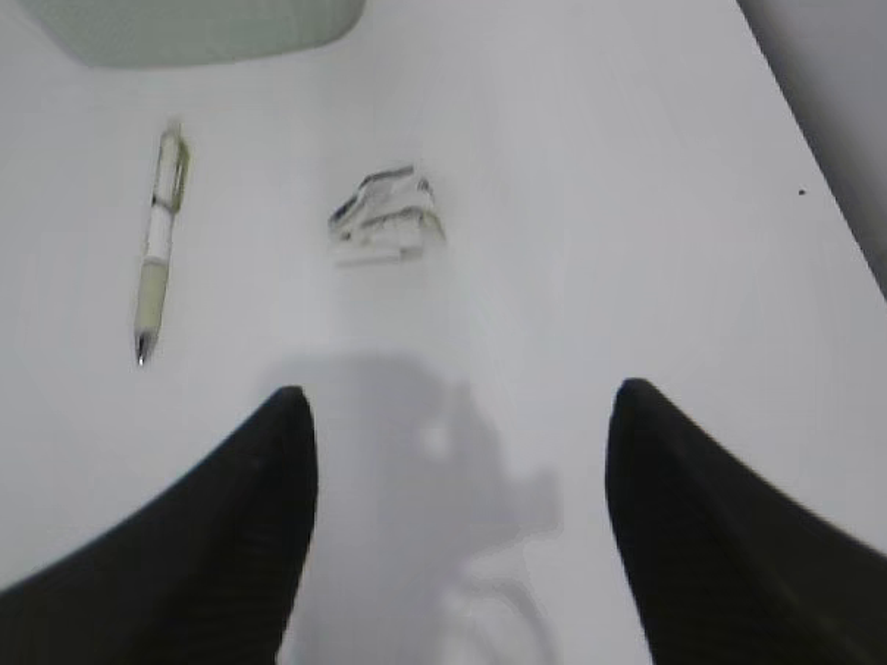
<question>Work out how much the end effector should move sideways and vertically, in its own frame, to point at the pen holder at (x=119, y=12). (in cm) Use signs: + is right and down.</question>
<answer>-17.9, -4.6</answer>
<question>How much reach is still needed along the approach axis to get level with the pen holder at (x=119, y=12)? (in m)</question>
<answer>0.320</answer>
